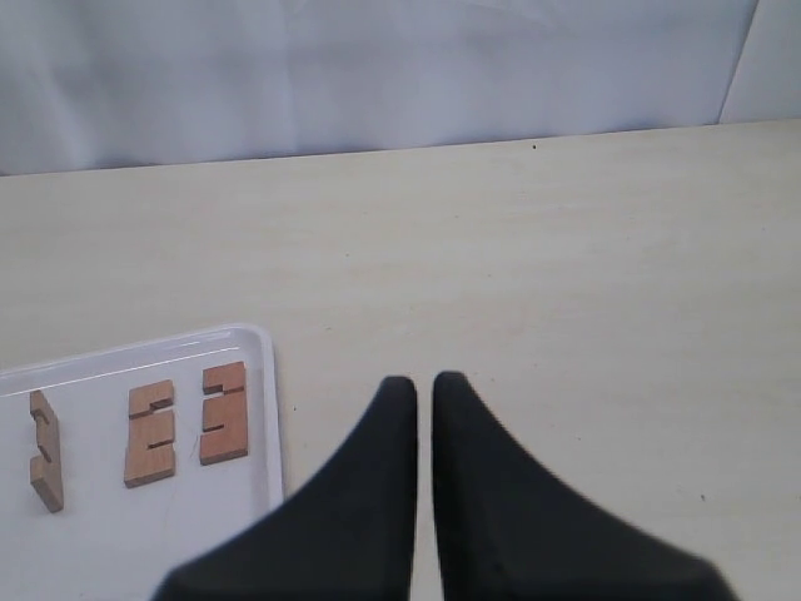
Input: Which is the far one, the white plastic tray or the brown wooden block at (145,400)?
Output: the brown wooden block
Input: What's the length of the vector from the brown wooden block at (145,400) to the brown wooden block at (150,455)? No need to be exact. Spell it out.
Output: five centimetres
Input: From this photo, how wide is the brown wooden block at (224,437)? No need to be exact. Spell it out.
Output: three centimetres
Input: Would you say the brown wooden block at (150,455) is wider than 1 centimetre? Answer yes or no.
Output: yes
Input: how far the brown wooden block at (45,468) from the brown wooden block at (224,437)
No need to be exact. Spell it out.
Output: nine centimetres
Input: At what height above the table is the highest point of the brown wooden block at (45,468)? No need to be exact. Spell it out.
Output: three centimetres
